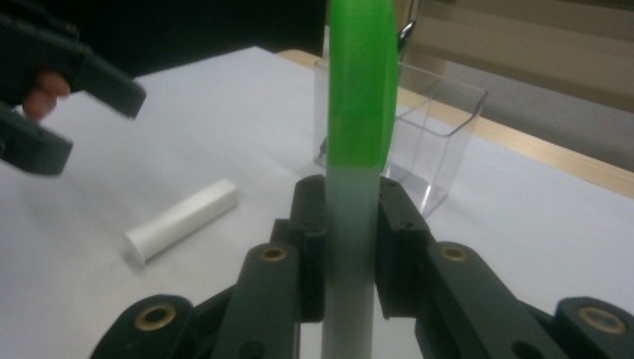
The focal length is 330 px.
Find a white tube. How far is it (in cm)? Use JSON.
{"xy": [187, 216], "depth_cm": 24.4}
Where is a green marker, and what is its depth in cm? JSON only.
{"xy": [364, 59], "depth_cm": 7.0}
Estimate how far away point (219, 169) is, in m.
0.321
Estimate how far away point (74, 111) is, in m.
0.395
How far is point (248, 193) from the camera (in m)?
0.296
